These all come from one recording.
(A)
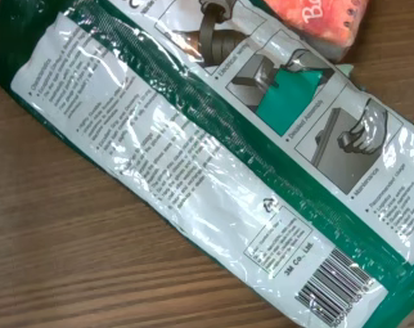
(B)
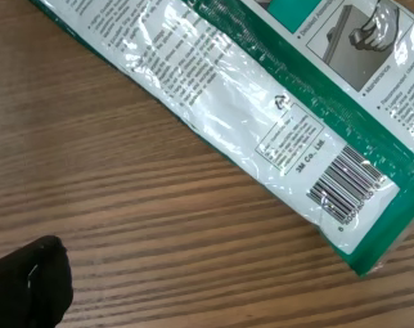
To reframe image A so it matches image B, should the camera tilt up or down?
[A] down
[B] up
A
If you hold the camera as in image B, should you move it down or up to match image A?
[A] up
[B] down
A
